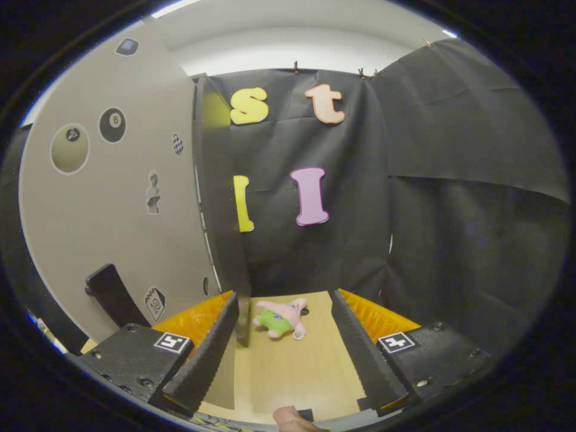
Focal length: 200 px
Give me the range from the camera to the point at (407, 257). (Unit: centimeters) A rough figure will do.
about 86 centimeters

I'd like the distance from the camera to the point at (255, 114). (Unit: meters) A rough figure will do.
about 0.85 meters

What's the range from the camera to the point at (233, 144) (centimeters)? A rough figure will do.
about 87 centimeters

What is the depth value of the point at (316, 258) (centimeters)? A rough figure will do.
about 103 centimeters

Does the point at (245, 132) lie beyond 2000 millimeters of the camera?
nope

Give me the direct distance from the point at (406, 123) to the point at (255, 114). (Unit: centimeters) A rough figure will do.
about 73 centimeters

